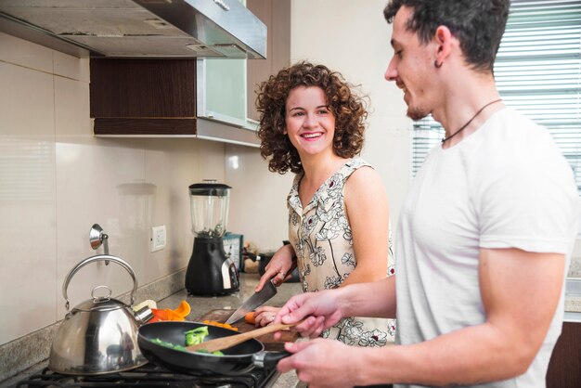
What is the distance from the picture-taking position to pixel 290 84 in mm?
1884

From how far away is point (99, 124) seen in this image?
1.79 meters

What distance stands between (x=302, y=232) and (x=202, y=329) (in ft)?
2.04

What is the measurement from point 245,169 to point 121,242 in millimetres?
1085

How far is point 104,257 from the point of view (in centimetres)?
139

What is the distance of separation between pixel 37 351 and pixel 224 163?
1.59 m

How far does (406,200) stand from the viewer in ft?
3.47

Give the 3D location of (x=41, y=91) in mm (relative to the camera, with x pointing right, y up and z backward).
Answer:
(-603, 248, -1531)

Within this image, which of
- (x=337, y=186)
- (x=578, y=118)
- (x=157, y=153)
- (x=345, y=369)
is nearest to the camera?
(x=345, y=369)

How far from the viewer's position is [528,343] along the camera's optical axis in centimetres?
84

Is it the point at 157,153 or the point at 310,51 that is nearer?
the point at 157,153

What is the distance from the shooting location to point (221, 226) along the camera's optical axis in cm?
246

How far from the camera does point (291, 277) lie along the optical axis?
2617 millimetres

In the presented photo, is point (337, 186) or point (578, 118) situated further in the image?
point (578, 118)

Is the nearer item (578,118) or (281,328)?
(281,328)

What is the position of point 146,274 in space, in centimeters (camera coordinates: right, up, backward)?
(-50, -28, -218)

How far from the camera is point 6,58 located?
4.59ft

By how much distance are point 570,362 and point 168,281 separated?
1459mm

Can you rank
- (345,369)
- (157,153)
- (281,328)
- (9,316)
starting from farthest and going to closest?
(157,153) → (9,316) → (281,328) → (345,369)

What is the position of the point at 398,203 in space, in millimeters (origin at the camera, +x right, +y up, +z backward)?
(485, -44, -2840)

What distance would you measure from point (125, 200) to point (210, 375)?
3.50ft

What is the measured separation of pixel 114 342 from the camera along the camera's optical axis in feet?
4.24

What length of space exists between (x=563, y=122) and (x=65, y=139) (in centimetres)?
213
